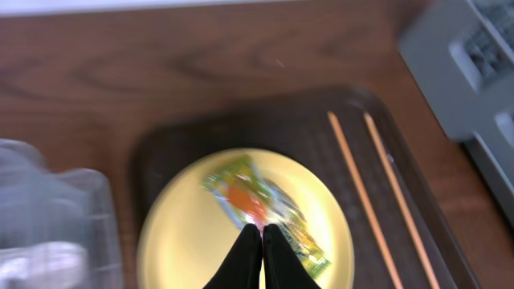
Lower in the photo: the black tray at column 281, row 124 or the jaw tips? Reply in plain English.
In the photo, the jaw tips appear lower than the black tray at column 281, row 124.

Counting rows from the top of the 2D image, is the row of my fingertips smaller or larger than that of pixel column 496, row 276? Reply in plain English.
The row number is smaller for the fingertips.

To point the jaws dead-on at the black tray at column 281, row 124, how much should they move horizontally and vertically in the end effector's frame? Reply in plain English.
It's 2.6 centimeters right and 4.0 centimeters down in the gripper's frame.

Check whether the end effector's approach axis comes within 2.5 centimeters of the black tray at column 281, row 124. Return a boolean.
False

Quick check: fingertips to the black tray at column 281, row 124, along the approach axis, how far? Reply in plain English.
Roughly 21.1 centimeters.

